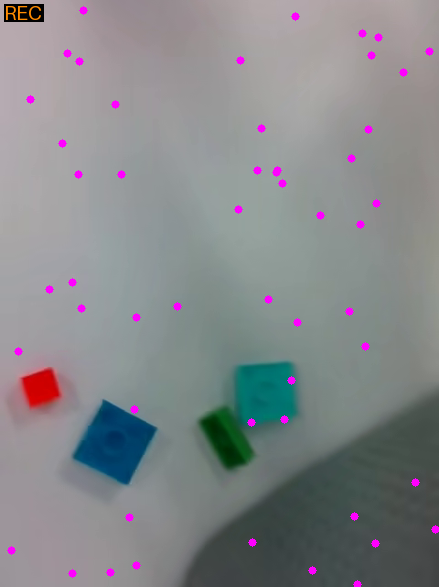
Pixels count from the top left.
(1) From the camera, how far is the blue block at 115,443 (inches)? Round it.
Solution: approximately 11 inches
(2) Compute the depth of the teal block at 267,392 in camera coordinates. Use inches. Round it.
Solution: approximately 12 inches
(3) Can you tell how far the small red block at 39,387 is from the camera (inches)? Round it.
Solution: approximately 11 inches
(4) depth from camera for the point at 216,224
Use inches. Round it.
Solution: approximately 13 inches
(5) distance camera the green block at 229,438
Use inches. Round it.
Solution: approximately 12 inches
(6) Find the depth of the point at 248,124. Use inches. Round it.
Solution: approximately 13 inches
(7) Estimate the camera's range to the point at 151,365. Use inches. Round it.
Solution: approximately 12 inches
